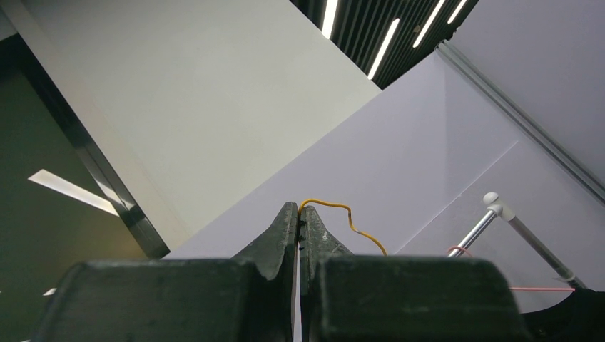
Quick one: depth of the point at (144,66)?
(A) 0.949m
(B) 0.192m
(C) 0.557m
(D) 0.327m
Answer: (A) 0.949m
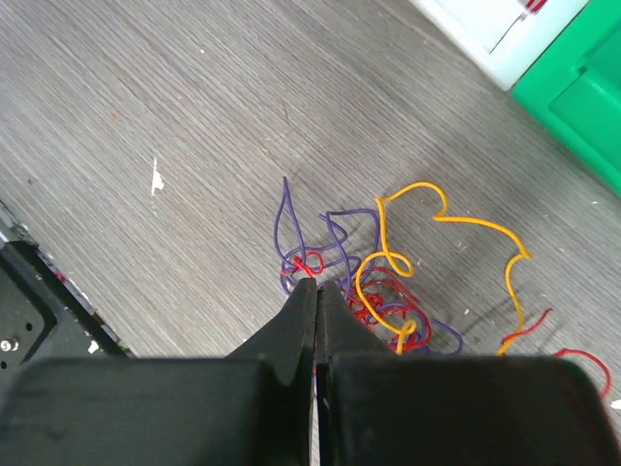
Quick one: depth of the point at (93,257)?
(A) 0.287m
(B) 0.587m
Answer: (A) 0.287m
